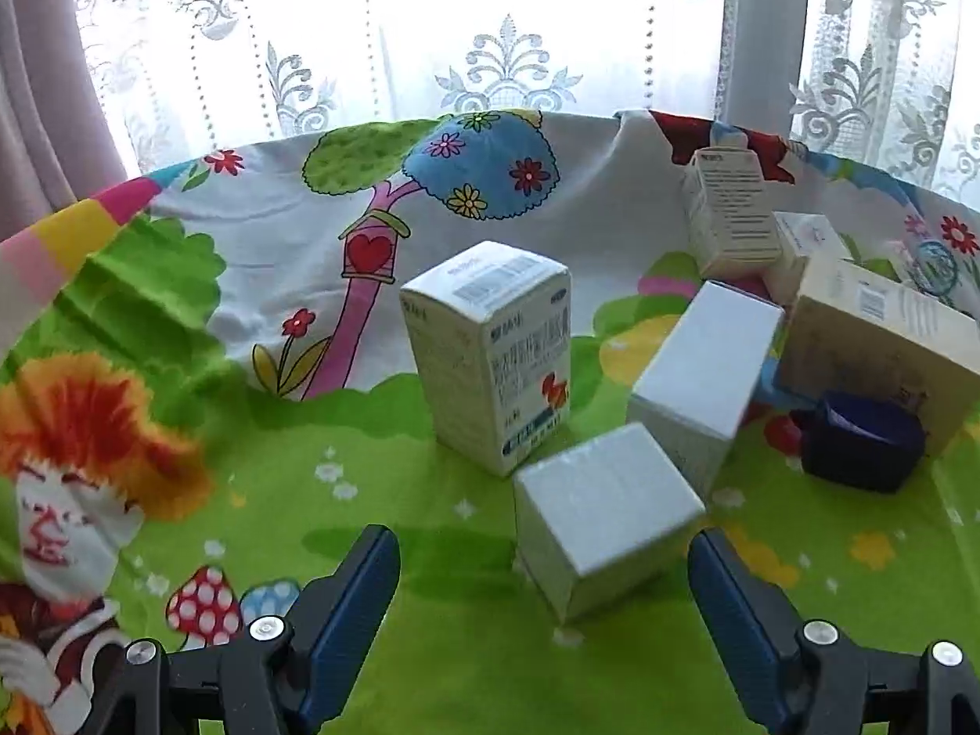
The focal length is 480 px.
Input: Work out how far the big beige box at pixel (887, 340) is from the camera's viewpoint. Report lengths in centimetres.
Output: 15.7
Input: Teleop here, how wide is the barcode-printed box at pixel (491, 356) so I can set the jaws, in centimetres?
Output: 5.3
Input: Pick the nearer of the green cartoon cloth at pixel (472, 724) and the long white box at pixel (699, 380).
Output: green cartoon cloth
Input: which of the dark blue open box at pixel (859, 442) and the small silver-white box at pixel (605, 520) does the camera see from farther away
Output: dark blue open box
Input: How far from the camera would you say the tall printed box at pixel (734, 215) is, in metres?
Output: 0.231
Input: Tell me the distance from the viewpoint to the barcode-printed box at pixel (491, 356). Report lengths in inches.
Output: 5.4
